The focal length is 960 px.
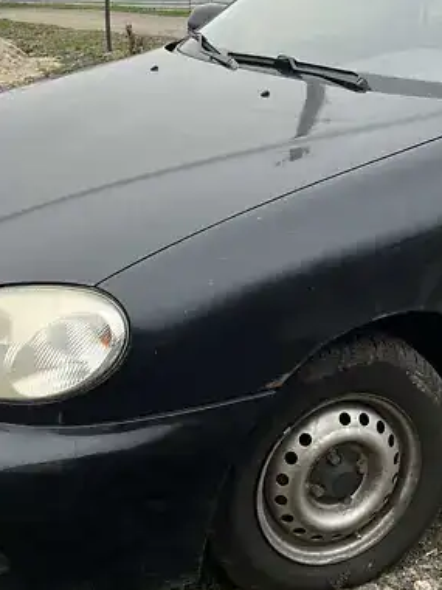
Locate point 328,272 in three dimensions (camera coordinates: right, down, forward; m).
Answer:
(0.23, -0.05, 2.08)

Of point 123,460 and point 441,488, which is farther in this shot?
point 441,488

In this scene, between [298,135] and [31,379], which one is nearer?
[31,379]

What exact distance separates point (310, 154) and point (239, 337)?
0.54 metres

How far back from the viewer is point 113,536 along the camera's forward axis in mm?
2048

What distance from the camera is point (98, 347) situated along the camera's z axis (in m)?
1.95

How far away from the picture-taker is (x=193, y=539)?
7.01 feet

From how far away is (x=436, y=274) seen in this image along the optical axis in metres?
2.26

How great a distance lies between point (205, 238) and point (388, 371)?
0.58 metres

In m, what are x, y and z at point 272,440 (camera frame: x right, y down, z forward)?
(0.11, 0.31, 2.15)

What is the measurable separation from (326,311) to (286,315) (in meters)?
0.10

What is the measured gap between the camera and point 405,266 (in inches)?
86.4

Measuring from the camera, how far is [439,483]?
251 cm

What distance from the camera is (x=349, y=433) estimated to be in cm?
228

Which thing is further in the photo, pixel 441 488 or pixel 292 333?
pixel 441 488

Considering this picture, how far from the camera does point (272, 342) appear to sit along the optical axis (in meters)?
2.04

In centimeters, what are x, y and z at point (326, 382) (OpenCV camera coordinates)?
(24, 19, 216)

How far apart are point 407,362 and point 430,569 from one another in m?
0.59

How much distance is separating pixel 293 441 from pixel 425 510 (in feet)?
1.67

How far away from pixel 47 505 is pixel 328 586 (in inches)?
31.7

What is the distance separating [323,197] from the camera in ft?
6.99
